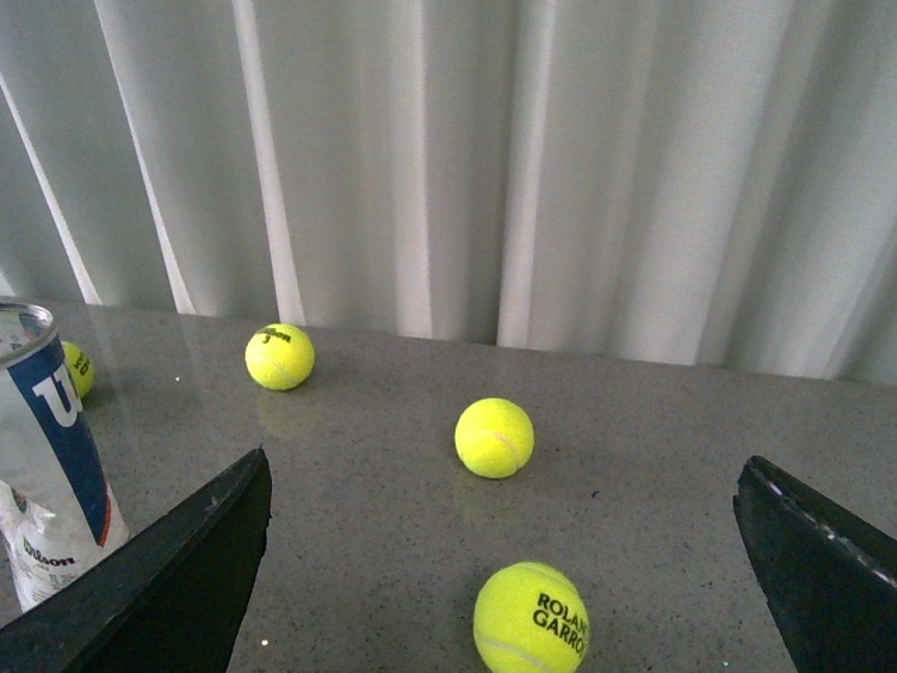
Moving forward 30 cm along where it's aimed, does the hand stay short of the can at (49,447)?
No
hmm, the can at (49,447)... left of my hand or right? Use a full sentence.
Relative to the gripper, the can at (49,447) is on the left.
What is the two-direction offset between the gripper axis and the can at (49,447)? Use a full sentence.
The sideways and vertical offset from the gripper's axis to the can at (49,447) is 19.5 cm to the left and 10.2 cm down.
